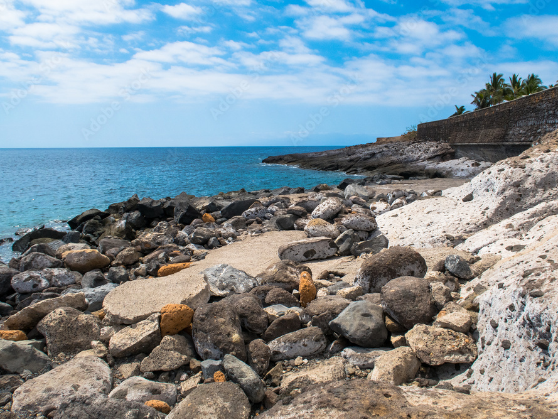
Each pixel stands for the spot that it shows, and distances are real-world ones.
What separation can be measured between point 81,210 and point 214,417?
19012 mm

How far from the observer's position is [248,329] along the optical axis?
3.53 meters

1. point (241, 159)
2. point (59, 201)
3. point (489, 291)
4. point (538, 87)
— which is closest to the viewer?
point (489, 291)

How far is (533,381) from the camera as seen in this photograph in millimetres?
2062

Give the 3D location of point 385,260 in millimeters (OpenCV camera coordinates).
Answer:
(1279, 610, 4137)

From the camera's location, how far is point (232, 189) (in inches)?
1027

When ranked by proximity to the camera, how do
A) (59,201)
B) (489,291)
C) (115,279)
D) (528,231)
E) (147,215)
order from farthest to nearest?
(59,201) > (147,215) > (115,279) > (528,231) > (489,291)

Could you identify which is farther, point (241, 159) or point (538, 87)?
point (241, 159)

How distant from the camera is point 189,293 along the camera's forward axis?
4.21 metres

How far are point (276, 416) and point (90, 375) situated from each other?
193 cm

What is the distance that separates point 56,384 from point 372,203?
28.0 feet

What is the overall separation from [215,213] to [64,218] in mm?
8784

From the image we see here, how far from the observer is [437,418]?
5.51 ft

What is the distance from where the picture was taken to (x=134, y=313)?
154 inches

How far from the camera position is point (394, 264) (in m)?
4.07

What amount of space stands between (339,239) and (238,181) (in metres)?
24.9

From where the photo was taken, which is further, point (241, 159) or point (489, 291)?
point (241, 159)

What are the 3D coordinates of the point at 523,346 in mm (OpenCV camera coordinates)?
(1607, 901, 2262)

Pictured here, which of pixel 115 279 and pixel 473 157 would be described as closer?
pixel 115 279

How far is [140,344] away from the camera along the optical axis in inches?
134

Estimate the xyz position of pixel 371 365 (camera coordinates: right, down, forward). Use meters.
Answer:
(0.76, 1.28, 2.83)

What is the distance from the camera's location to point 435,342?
276 centimetres

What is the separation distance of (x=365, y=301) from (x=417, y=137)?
35257 millimetres
